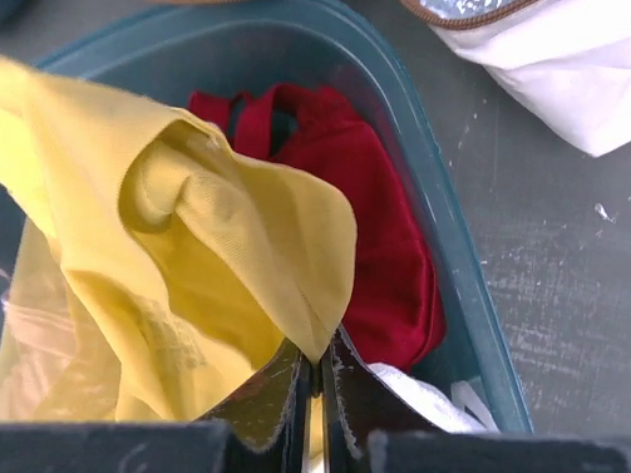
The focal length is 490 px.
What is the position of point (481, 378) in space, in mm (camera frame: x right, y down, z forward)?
(66, 57, 191)

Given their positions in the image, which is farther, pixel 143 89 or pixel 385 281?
pixel 143 89

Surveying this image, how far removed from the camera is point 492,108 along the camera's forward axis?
0.859 feet

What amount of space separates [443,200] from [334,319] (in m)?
0.085

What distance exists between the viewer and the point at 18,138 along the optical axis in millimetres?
144

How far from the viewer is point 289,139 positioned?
0.252 meters

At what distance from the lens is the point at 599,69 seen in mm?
165

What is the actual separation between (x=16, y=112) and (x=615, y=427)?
0.996ft

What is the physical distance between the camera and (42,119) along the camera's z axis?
0.132m

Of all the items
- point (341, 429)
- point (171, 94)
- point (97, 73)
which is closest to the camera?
point (341, 429)

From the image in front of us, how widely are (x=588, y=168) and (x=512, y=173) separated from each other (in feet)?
0.127

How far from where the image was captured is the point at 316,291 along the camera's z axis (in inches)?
5.08

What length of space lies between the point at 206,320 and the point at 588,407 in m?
0.222

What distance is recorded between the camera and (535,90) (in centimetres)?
17.8

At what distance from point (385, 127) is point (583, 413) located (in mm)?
191

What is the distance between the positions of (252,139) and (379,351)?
0.124 m

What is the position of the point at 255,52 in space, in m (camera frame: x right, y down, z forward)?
(-0.027, -0.083, 0.226)

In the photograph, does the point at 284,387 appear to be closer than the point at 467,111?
Yes

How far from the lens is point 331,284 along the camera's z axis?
5.08 inches

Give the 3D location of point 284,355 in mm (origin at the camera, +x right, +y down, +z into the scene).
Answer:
(-7, 27, 109)

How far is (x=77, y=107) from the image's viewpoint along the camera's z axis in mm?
130

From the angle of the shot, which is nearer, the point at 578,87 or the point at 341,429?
the point at 341,429

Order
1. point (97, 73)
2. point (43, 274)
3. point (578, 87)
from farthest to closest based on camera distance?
point (97, 73) > point (43, 274) > point (578, 87)
